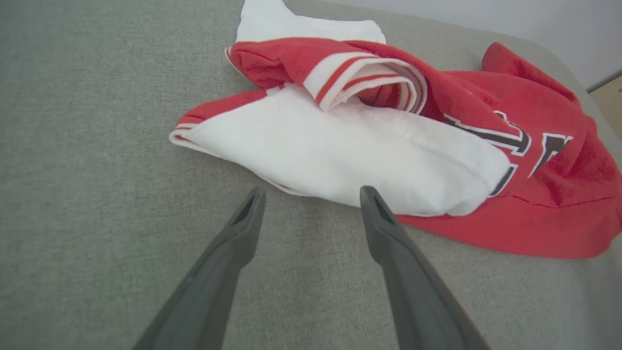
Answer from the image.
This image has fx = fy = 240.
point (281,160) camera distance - 11.1cm
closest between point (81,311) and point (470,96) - point (81,311)
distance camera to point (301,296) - 11.5cm
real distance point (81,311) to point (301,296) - 9.2cm
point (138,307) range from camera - 9.8cm
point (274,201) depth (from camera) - 12.9cm
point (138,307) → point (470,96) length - 18.8cm
